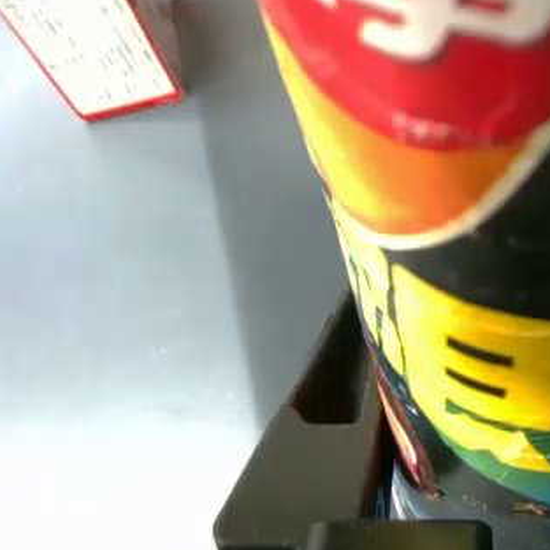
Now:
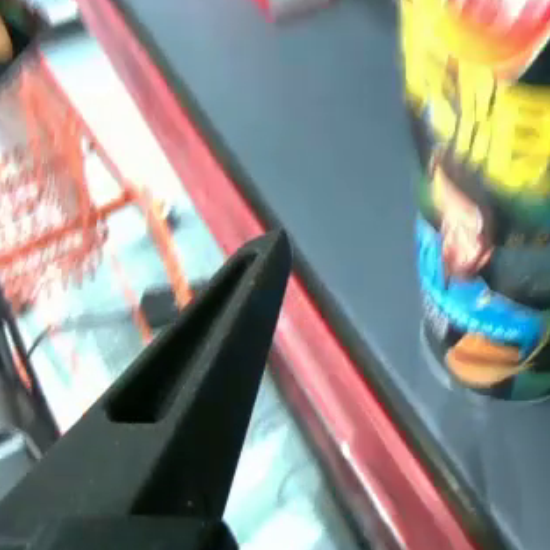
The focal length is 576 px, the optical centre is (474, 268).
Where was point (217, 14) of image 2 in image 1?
[26, 104]
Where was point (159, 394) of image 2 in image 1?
on the gripper
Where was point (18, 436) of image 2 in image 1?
out of view
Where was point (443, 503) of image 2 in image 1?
out of view
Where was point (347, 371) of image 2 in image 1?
out of view
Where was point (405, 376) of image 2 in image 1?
out of view
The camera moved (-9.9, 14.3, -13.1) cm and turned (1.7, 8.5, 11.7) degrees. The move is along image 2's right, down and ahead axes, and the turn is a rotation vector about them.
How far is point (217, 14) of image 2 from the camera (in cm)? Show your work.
In image 1: (26, 104)
Lens distortion: too large to triangulate
Depth by eye ~ 37.2 cm
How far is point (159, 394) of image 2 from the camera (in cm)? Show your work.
In image 1: it moves with the camera, so can't triangulate
Depth by eye ~ 8.4 cm
